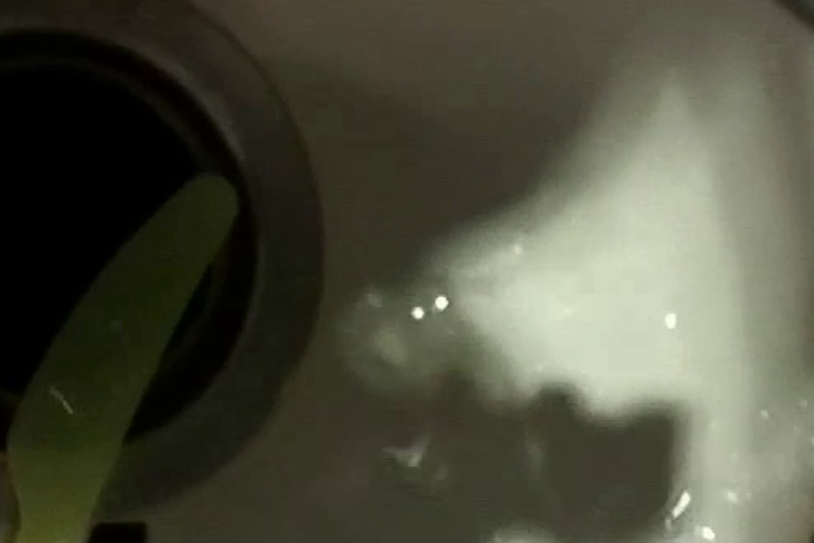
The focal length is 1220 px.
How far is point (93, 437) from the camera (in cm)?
25.3
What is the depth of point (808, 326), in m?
0.259
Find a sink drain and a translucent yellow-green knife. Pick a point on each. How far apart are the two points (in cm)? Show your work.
Sink drain: at (25, 93), depth ≈ 24.1 cm
Translucent yellow-green knife: at (92, 379), depth ≈ 25.2 cm
Difference in the image plane ≈ 5.7 cm
Depth difference = 25.2 - 24.1 = 1.1 cm
Total distance = √(difference in the image plane² + depth difference²) = √(5.7² + 1.1²) = 5.8 cm
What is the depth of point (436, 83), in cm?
24.5
